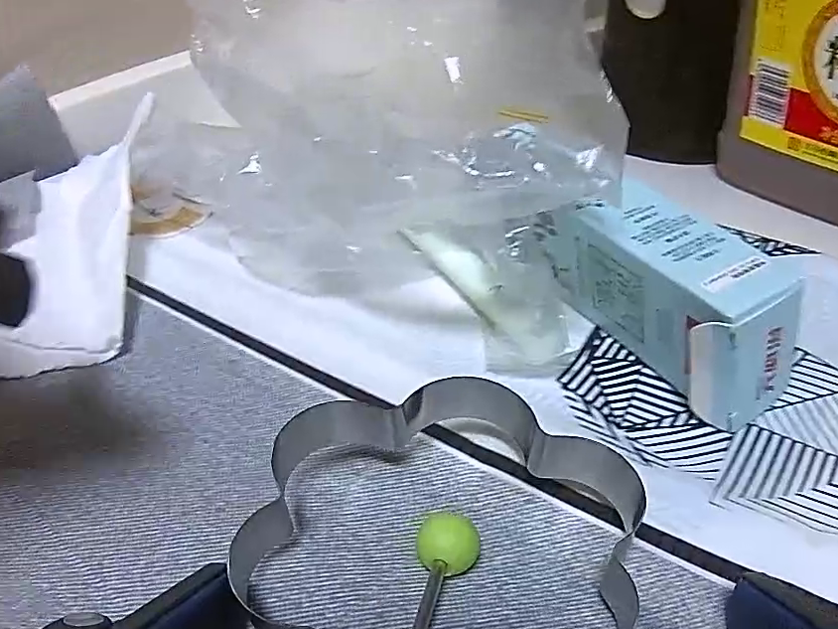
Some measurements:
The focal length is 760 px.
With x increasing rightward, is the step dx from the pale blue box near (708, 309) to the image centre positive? No.
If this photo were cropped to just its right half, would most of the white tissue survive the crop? No.
